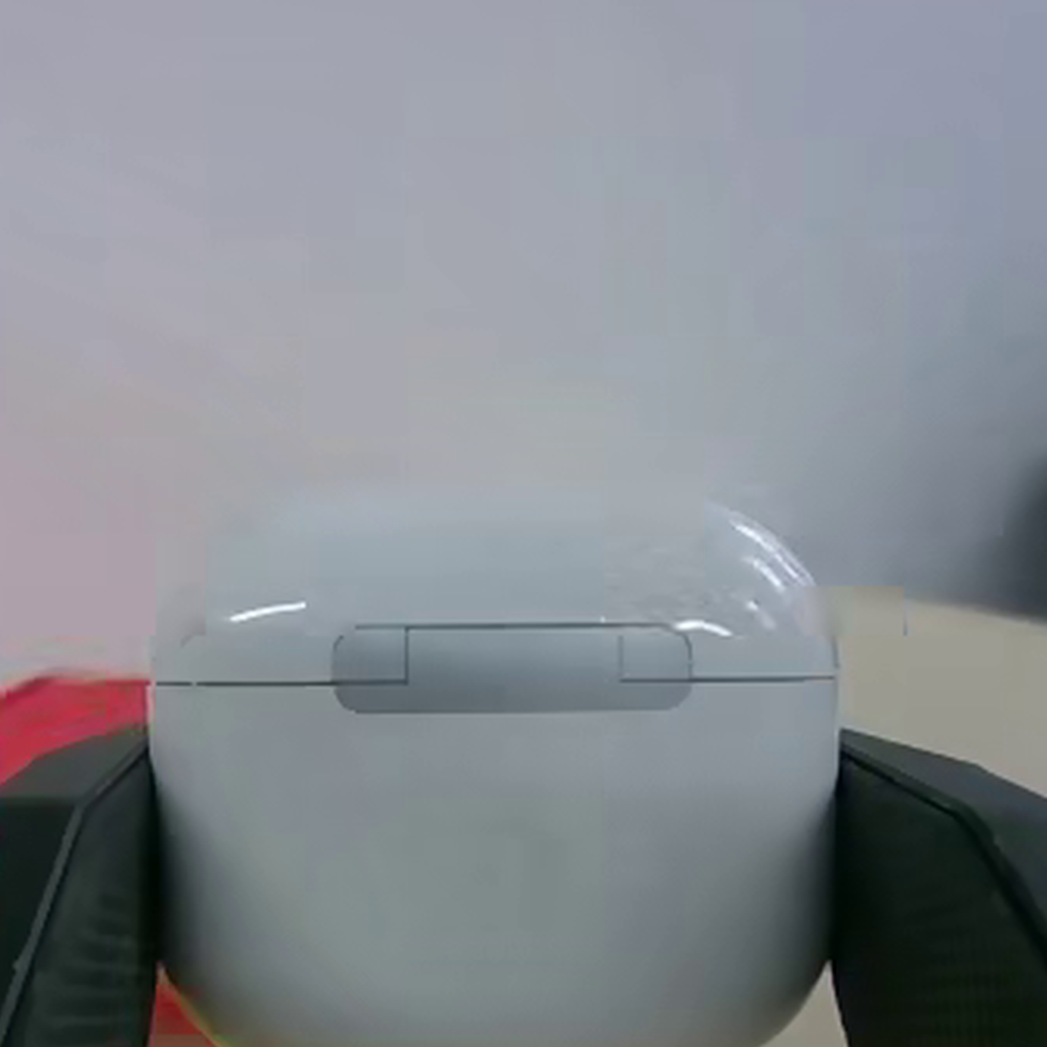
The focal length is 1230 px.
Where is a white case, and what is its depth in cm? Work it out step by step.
Position in the image: (490, 755)
Opposite edges: (160, 789), (830, 789)
Apparent span = 830 - 160 = 670 px
Actual span ~ 4.9 cm
Distance = focal length * actual span / apparent span = 1230 * 4.9 / 670 = 9.0 cm
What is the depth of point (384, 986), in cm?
8.9
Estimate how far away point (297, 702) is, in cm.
8.8
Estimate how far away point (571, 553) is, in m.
0.088
